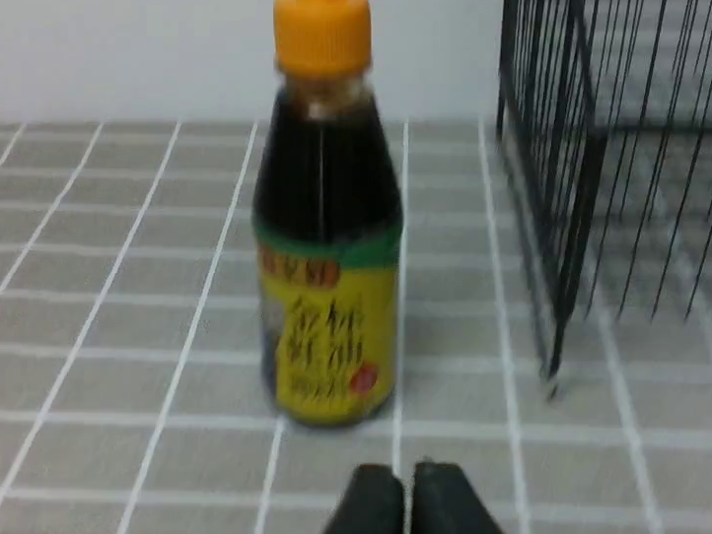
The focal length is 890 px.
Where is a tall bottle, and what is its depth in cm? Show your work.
Position in the image: (328, 219)
Edge pixels: (257, 184), (396, 184)
Size in the image = 396 - 257 = 139 px
Real size ≈ 4.7 cm
Depth = focal length * real size / size in the image = 890 * 4.7 / 139 = 30.1 cm
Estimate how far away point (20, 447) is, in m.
0.344
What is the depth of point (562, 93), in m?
0.361
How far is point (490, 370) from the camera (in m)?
0.394
